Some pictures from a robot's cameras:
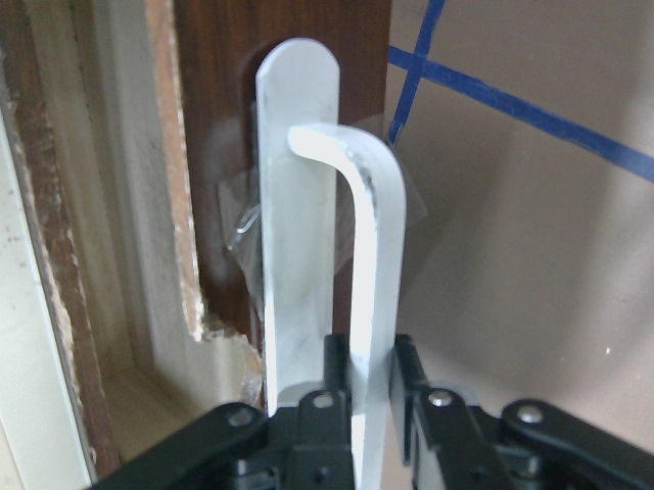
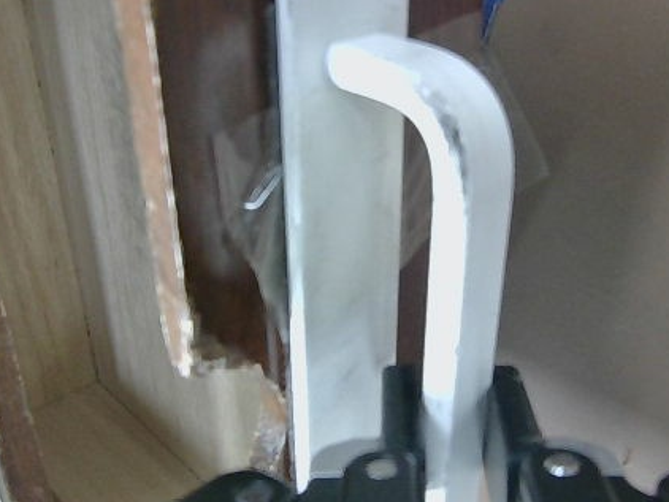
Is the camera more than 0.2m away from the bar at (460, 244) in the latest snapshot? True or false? False.
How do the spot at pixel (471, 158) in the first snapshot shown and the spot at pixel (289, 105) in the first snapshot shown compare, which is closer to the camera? spot at pixel (289, 105) in the first snapshot shown
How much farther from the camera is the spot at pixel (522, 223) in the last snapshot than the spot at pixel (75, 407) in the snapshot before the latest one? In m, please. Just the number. 0.098
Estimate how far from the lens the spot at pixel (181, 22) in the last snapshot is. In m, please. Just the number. 0.106
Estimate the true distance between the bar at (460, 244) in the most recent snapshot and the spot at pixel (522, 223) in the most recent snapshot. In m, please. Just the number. 0.214
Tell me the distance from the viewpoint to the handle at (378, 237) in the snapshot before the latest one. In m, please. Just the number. 0.115
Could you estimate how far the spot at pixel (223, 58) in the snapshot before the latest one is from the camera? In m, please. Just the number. 0.108
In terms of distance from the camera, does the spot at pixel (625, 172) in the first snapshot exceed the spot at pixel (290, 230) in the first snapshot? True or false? True.
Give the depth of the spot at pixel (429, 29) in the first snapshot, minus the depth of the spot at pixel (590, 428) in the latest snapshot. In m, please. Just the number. -0.060
